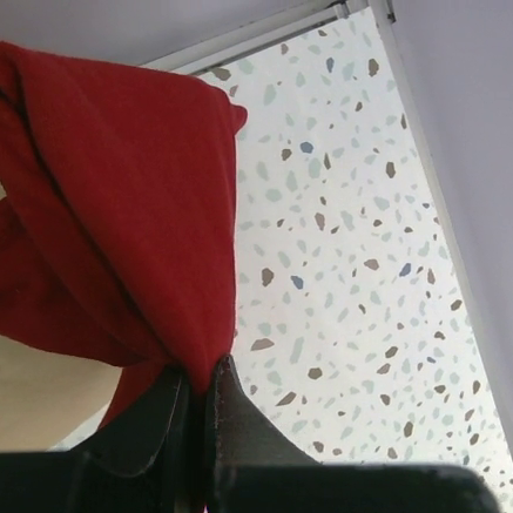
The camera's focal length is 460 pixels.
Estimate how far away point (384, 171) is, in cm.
53.6
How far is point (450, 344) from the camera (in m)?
0.608
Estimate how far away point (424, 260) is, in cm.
57.4
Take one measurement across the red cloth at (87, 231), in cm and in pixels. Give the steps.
Physical size ~ 9.4 cm
Edges: (76, 355), (104, 63)
Apparent size = sqrt((104 - 76)**2 + (355 - 63)**2) = 293 px
